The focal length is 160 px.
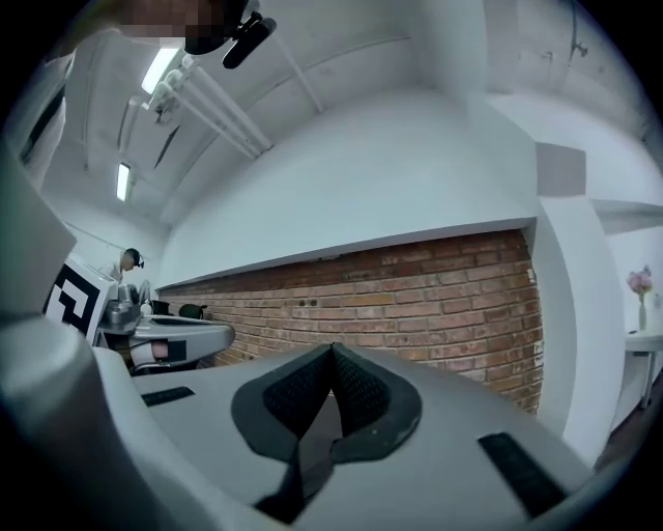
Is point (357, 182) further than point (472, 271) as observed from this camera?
Yes

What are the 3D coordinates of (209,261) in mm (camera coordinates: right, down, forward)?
(-1095, -46, 1194)

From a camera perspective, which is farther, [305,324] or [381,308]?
[305,324]

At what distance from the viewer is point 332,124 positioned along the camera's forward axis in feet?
3.45

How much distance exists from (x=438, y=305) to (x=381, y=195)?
524 mm

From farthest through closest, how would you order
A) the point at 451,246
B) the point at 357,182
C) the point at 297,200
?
the point at 297,200
the point at 357,182
the point at 451,246

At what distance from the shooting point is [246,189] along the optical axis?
4.221 ft

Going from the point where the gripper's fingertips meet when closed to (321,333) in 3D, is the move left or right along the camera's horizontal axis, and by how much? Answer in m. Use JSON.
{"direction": "left", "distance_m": 0.044}

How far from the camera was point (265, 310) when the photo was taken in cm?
91.1

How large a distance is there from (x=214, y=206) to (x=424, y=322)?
7.415 feet

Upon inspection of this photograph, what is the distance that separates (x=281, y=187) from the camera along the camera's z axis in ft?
3.33

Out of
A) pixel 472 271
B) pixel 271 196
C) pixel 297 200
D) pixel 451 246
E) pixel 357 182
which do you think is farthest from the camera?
pixel 271 196

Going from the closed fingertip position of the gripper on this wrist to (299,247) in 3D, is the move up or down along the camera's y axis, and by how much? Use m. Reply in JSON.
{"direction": "up", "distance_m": 0.149}

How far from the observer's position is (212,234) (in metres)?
1.33

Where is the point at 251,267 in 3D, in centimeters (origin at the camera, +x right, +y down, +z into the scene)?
(-52.0, 0.1, 94.1)

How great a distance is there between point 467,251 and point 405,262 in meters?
0.28

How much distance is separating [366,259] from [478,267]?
1.627ft

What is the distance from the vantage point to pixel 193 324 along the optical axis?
13.8 centimetres

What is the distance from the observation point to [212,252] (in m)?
1.22

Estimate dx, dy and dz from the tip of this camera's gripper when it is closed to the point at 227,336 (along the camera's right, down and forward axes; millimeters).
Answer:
(-108, 24, 39)

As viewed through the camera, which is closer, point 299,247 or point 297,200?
point 299,247

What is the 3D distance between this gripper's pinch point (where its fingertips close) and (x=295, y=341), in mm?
759

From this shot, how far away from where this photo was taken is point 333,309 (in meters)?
0.73

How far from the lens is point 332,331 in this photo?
0.70 metres

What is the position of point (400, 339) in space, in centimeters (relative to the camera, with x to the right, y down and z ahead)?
(27.5, 29.3, 57.1)

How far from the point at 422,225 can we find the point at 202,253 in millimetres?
1855

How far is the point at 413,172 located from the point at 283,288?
0.92 meters
